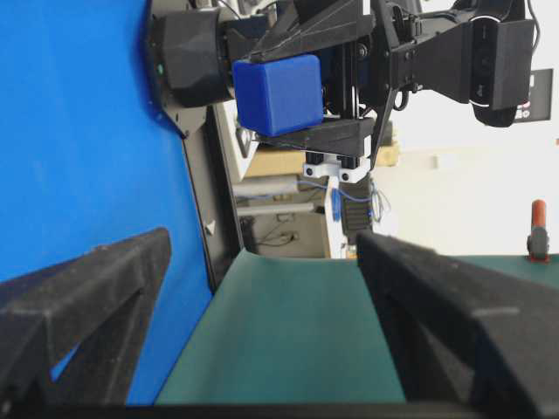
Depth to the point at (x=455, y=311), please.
94 millimetres
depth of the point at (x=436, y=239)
3127 millimetres
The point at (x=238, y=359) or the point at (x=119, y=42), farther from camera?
the point at (x=238, y=359)
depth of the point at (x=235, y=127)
1165 millimetres
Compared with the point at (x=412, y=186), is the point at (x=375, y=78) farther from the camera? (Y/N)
N
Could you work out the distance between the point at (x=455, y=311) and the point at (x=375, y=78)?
327 millimetres
